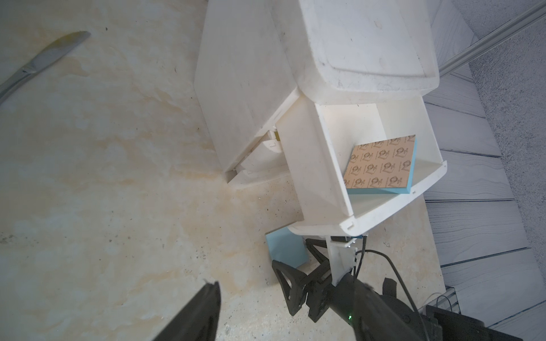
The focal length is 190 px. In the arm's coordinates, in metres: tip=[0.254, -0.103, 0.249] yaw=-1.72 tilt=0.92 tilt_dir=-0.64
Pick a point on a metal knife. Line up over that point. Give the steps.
Metal knife: at (59, 47)
Going straight down, the gripper lands at: (198, 260)
Gap right in the image ≈ -0.209 m
Gap up in the image ≈ 0.264 m
Image right, in the arm's axes = (cos(yaw), sin(yaw)) = (cos(-1.72), sin(-1.72)) = (-0.149, -0.989)
Image up, in the arm's axes = (-sin(yaw), cos(yaw)) = (0.989, -0.149)
Move = gap right × image right + gap up × image up = -0.209 × (-0.149, -0.989) + 0.264 × (0.989, -0.149) = (0.292, 0.167) m
New position = tip + move = (0.254, -0.103) + (0.292, 0.167) = (0.546, 0.064) m
Distance to move = √(0.292² + 0.167²) = 0.336 m
Already lined up (within 0.02 m)? 0.336 ≥ 0.02, so no
